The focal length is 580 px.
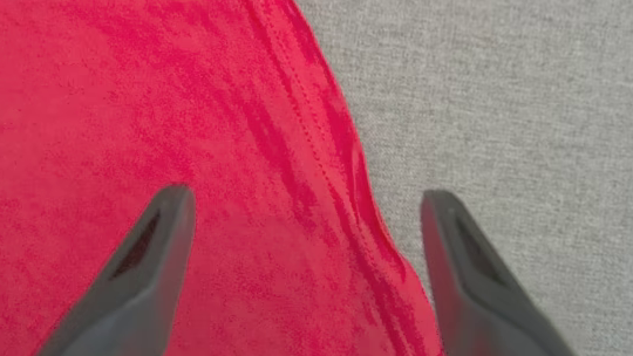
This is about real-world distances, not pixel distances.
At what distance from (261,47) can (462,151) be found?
0.242 feet

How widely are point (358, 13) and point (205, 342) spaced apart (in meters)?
0.118

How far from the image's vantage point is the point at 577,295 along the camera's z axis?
0.637 ft

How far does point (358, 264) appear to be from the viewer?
18.6 cm

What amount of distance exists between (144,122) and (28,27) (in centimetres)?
5.0

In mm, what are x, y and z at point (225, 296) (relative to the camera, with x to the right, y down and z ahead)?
(-29, 38, 185)

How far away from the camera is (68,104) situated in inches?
7.23

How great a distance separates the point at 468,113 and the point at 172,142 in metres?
0.097

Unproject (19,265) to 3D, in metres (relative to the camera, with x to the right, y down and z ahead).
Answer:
(-0.096, 0.028, 0.182)

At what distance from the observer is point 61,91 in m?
0.184

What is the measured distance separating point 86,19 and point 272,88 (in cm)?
6.6

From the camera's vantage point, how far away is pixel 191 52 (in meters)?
0.185

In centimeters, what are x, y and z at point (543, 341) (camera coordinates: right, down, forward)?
(2.8, 2.0, 7.4)

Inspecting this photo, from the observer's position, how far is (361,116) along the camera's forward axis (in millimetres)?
189

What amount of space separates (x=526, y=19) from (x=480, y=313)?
14.2cm

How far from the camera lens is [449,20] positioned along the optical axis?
0.624 ft

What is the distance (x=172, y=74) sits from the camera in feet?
0.608

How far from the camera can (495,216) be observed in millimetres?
192
